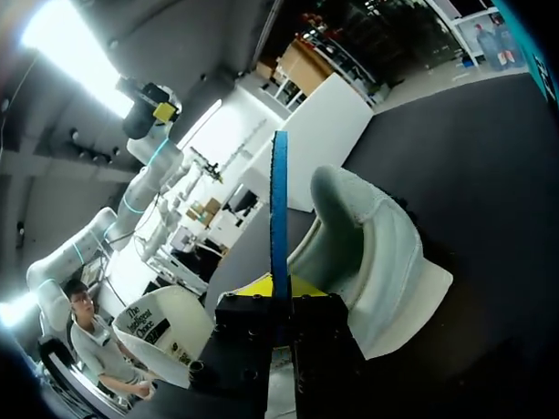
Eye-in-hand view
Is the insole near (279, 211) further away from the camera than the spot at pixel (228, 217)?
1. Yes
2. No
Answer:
2. No
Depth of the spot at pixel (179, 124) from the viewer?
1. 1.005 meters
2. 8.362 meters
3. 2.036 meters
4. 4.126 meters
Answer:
4. 4.126 meters
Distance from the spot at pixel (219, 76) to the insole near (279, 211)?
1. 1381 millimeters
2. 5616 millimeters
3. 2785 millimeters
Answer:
2. 5616 millimeters
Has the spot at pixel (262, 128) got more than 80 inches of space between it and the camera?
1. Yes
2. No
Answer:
1. Yes
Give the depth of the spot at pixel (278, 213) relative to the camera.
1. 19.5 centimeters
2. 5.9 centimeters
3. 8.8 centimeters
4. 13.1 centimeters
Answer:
3. 8.8 centimeters
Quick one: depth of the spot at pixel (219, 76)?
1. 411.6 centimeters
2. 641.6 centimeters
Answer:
1. 411.6 centimeters
